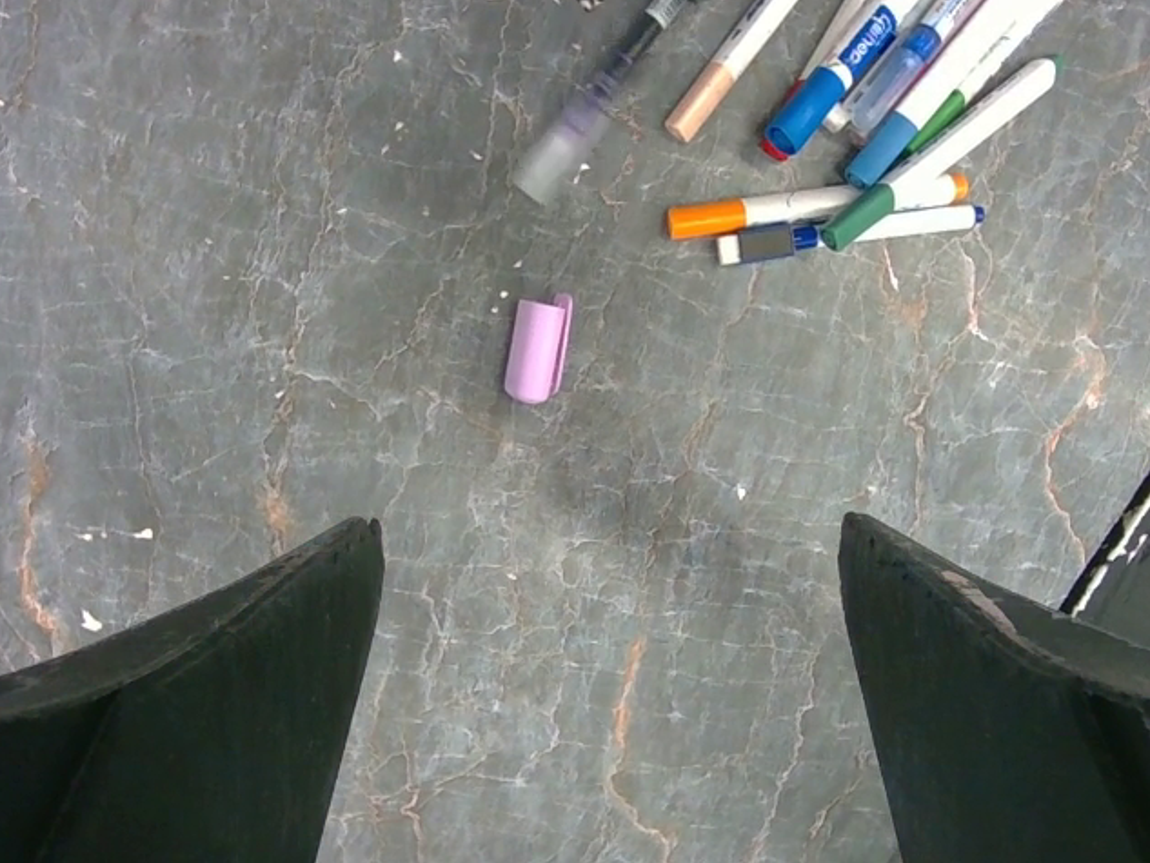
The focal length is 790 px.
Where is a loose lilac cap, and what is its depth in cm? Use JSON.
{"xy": [538, 347], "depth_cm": 30.8}
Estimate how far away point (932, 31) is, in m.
0.30
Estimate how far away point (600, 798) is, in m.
0.36
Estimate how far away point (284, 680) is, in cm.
10.4
